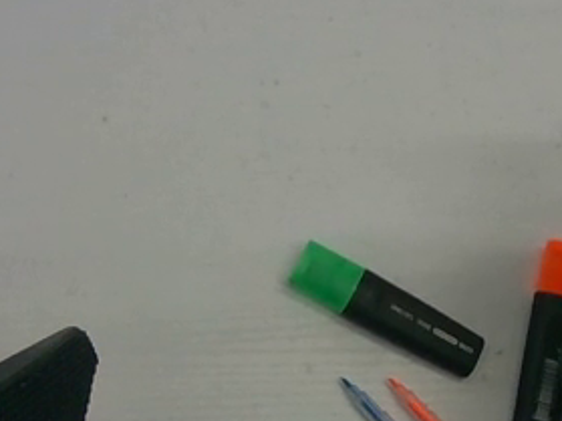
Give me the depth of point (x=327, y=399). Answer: Estimated at 383 mm.
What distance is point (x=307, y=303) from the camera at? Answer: 400 mm, roughly.
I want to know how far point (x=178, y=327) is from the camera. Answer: That's 389 mm.
